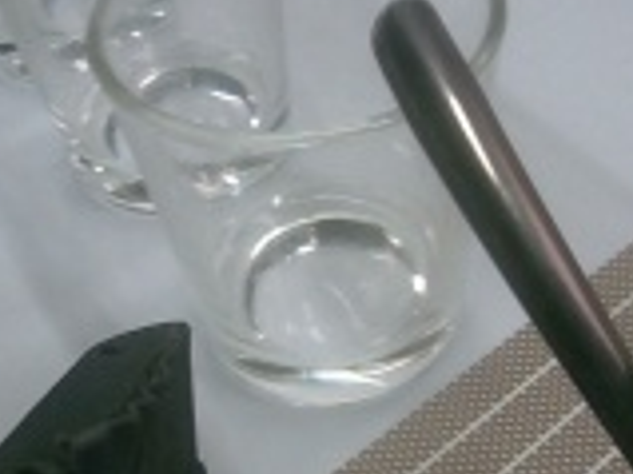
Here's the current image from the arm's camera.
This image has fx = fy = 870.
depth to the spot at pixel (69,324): 8.8 in
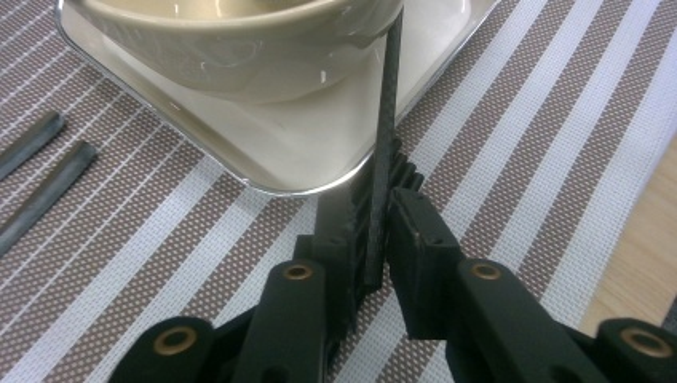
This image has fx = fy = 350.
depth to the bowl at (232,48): 3.3 in
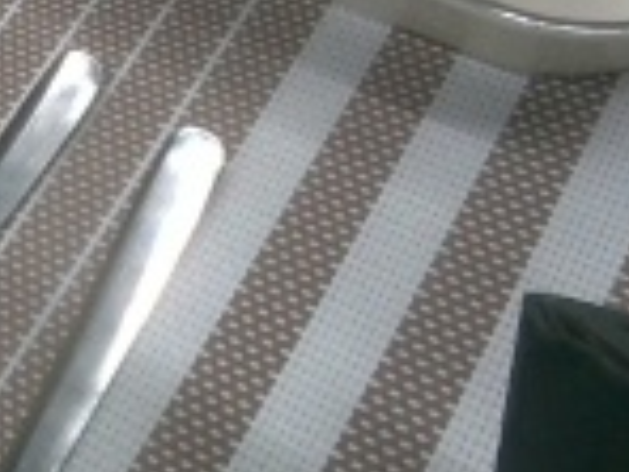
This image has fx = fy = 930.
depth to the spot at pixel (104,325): 5.3 in
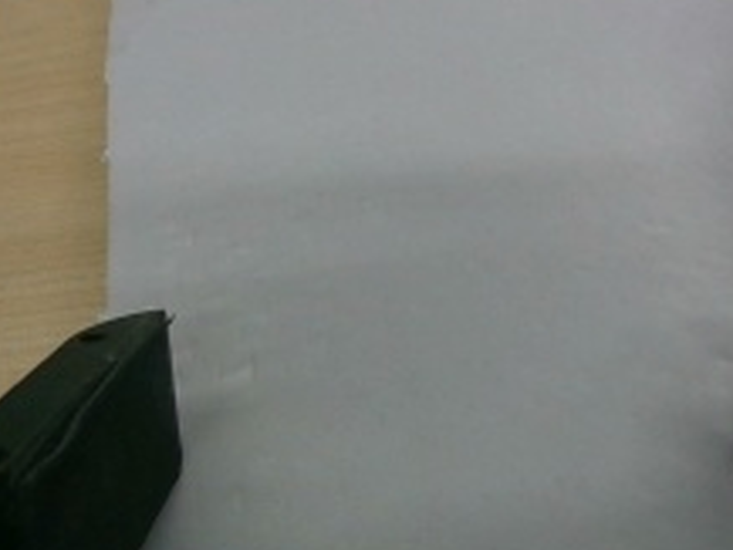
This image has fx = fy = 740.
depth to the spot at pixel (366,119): 5.6 in
